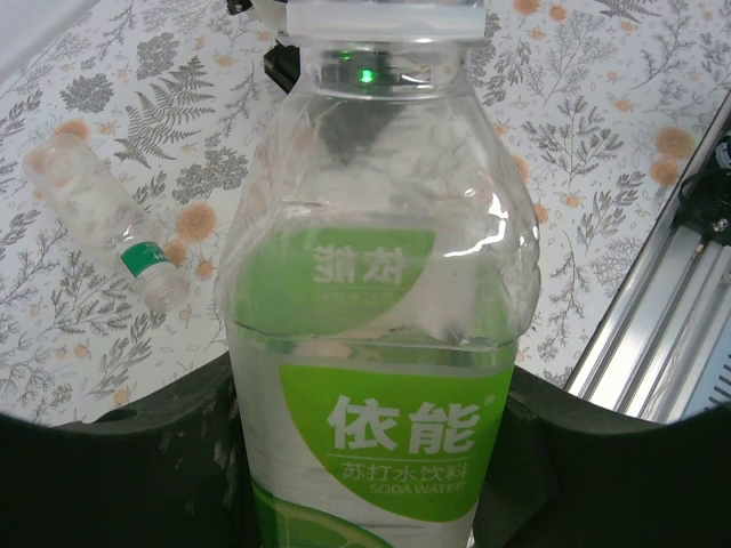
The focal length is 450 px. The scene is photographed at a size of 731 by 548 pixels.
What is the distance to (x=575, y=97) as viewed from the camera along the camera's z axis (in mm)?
494

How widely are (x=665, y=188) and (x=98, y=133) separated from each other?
2.012ft

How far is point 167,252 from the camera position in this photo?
0.448 m

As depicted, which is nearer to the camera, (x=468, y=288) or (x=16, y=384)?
(x=468, y=288)

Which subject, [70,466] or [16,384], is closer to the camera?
[70,466]

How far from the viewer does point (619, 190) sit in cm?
45.3

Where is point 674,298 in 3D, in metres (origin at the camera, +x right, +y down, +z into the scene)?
(0.293, 0.022, 0.414)

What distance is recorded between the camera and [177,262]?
1.456ft

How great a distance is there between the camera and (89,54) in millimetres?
541

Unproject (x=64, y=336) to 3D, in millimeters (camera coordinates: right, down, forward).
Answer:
(-283, 58, 422)

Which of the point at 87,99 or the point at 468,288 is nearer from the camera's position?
the point at 468,288

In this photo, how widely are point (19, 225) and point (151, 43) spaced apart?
0.264 m

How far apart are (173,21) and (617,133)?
1.780ft

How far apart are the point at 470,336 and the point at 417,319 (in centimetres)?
1.0

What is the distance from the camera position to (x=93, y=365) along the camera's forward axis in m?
0.412

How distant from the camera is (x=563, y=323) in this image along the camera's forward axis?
1.344 feet

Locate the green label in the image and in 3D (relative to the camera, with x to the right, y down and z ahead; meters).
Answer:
(394,468), at (0.006, 0.037, 0.086)

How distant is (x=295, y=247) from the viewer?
0.260 feet

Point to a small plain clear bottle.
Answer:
[109, 218]
